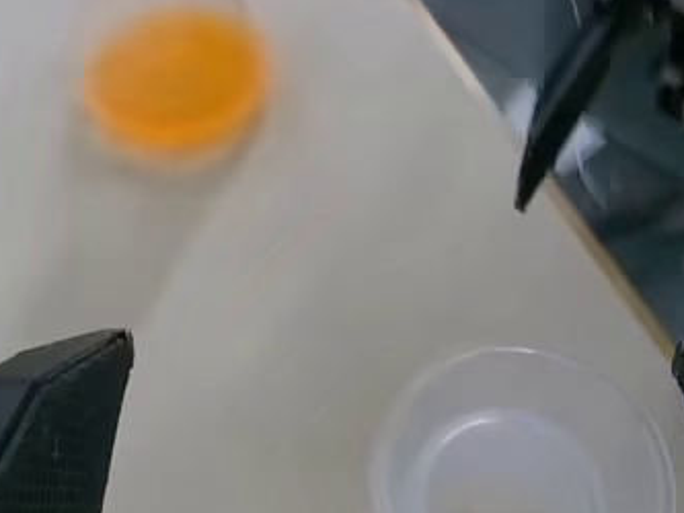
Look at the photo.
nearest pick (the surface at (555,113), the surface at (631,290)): surface at (555,113)
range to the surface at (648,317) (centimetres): 34.8
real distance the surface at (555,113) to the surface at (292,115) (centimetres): 18.1
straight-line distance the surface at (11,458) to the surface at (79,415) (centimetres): 1.5
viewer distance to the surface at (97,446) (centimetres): 8.7
